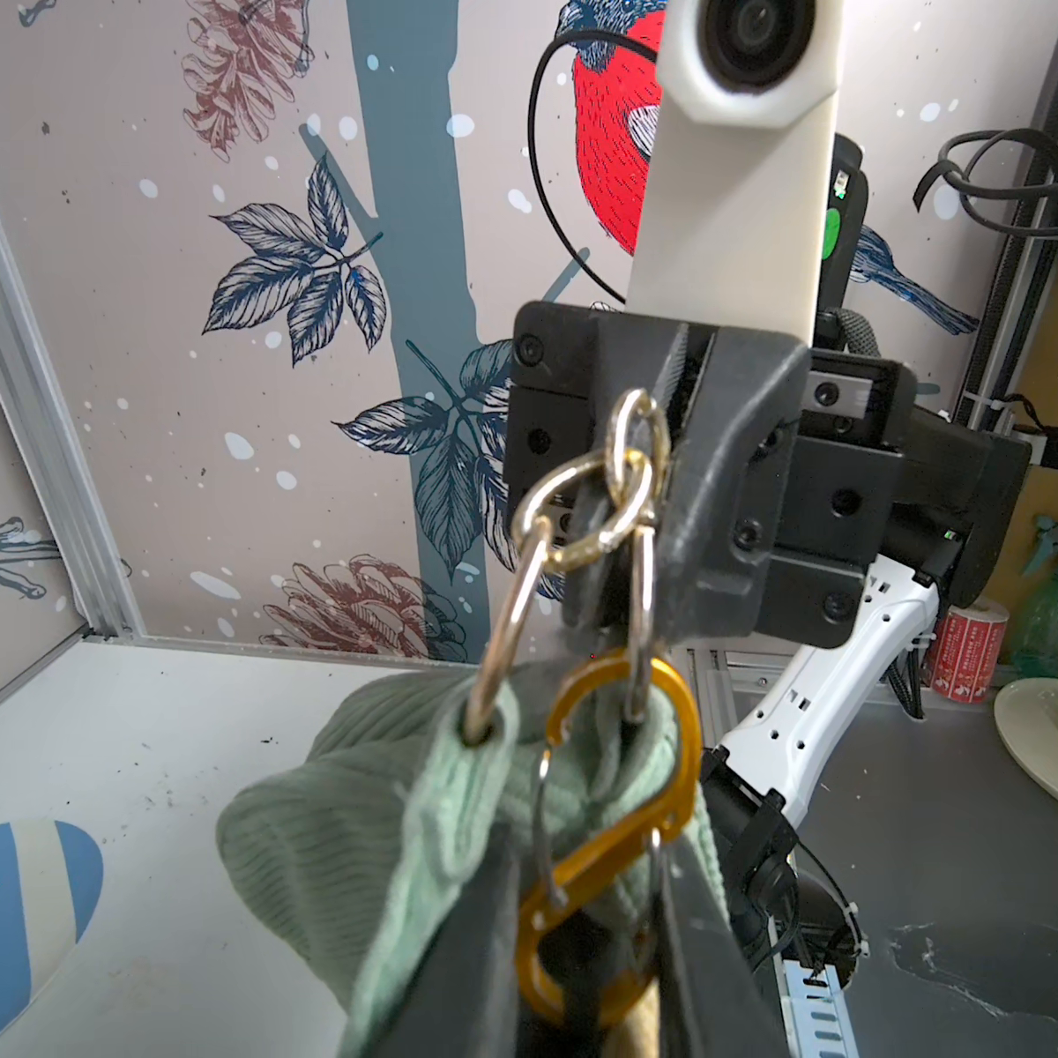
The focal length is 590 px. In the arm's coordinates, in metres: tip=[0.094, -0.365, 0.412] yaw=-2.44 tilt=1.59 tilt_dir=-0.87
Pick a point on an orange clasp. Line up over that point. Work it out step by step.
Orange clasp: at (681, 760)
Spot straight below the gripper: (592, 852)
Gap right in the image ≈ 0.011 m
Gap up in the image ≈ -0.007 m (measured in the arm's xy plane; from this camera angle, the point appears above the landing spot)
Image right, in the arm's axes = (cos(yaw), sin(yaw)) = (cos(-2.44), sin(-2.44)) = (-0.764, -0.645)
Image up, in the arm's axes = (-sin(yaw), cos(yaw)) = (0.645, -0.764)
Move = gap right × image right + gap up × image up = 0.011 × (-0.764, -0.645) + (-0.007) × (0.645, -0.764) = (-0.013, -0.002) m
Target = tip + move = (0.094, -0.365) + (-0.013, -0.002) = (0.081, -0.367) m
Distance to move = √((-0.013)² + (-0.002)²) = 0.013 m
Already lined up (within 0.02 m)? 0.013 < 0.02, so yes
